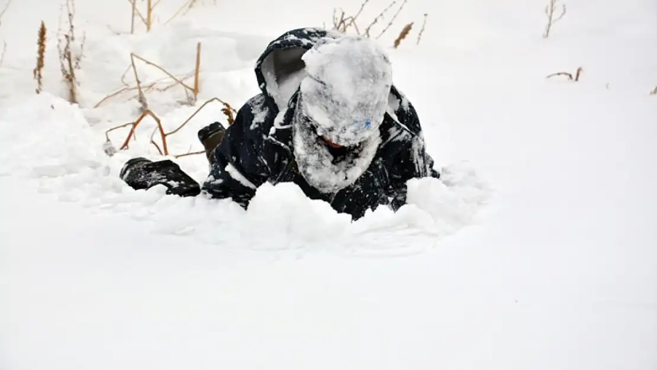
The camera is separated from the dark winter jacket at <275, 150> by 5.4 feet.
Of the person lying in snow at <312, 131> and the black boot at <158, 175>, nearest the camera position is the person lying in snow.
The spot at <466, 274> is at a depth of 4.1 feet.
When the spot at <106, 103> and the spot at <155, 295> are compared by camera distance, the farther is the spot at <106, 103>.
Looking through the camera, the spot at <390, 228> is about 4.7 feet away.
